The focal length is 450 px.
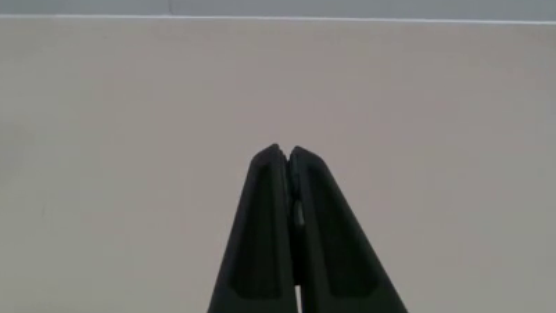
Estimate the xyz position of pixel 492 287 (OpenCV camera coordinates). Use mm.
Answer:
(163, 100, 348)

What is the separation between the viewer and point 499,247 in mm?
376

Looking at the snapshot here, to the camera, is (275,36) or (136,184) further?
(275,36)

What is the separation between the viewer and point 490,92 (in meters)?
0.542

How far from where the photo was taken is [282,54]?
59.0 cm

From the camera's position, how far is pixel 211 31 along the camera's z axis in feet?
2.070

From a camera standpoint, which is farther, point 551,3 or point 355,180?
point 551,3

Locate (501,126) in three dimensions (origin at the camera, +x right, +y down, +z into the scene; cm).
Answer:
(23.7, -3.1, 49.4)

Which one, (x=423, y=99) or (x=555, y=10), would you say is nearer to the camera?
(x=423, y=99)

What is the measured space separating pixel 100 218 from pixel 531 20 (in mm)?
724

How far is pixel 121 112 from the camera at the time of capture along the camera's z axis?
49.2 centimetres

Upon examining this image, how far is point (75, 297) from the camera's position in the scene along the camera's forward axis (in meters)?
0.328

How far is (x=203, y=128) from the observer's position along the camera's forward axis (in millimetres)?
476

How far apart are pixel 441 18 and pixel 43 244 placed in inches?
26.54

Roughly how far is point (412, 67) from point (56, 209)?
43.7 cm

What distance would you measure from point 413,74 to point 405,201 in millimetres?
216

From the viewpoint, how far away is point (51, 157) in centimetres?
43.7

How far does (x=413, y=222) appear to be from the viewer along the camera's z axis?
393 mm

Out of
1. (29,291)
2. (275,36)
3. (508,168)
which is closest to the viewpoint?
(29,291)

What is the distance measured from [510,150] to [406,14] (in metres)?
0.367

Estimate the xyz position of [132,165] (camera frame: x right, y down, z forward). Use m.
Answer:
(-0.141, 0.009, 0.432)

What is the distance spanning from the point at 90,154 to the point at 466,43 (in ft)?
1.638

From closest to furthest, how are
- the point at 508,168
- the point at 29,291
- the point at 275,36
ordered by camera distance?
the point at 29,291 → the point at 508,168 → the point at 275,36
